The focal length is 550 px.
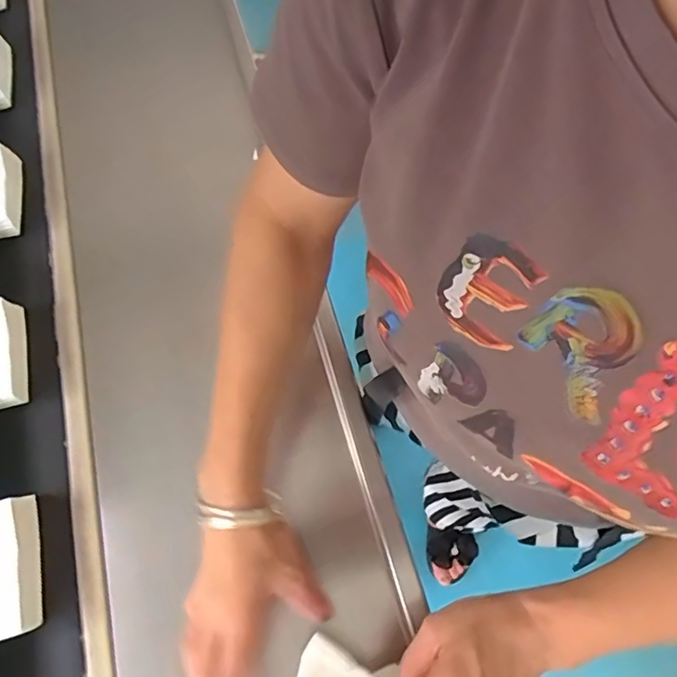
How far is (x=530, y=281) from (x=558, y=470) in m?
0.09

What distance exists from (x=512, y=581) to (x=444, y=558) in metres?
0.15

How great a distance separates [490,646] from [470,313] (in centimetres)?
23.8

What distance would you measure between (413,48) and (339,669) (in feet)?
1.28

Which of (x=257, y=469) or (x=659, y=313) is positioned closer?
(x=659, y=313)

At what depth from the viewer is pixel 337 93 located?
24.8 centimetres

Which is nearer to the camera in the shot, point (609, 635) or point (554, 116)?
point (554, 116)

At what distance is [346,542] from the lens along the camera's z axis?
0.84 m

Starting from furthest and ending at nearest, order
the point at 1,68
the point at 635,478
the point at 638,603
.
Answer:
the point at 1,68, the point at 638,603, the point at 635,478

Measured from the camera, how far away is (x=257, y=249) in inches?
14.98

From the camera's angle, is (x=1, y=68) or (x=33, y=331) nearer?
(x=33, y=331)

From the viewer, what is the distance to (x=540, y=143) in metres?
0.18

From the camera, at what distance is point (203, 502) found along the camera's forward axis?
37.5cm

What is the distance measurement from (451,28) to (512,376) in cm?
13.8

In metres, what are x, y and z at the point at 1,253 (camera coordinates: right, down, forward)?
(-0.361, -0.092, 0.579)

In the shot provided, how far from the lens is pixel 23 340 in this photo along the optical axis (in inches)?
20.35

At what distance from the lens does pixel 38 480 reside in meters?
0.49

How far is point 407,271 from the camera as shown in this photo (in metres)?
0.24

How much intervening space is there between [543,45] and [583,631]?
1.124ft

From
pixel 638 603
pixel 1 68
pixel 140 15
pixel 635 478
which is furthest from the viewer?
pixel 140 15

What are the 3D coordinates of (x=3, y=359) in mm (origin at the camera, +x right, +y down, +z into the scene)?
(-304, 19, 495)

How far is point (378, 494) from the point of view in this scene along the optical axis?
1.666ft

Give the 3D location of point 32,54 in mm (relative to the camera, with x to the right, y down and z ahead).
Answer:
(-410, -381, 711)
